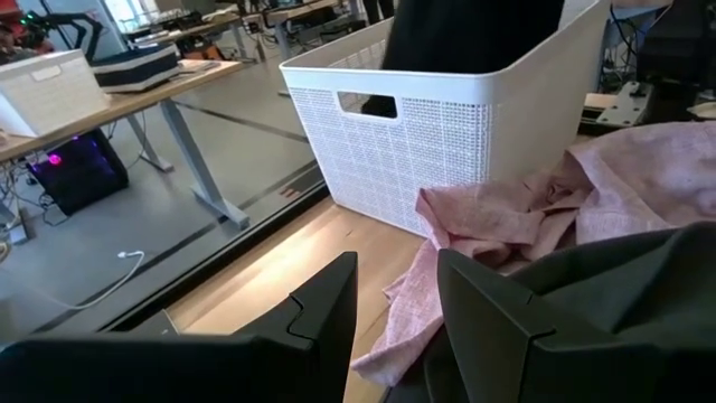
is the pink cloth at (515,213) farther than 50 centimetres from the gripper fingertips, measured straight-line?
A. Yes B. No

B.

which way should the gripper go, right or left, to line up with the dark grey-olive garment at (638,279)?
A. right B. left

A.

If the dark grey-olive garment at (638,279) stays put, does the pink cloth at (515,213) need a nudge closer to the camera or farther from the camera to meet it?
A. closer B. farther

A.

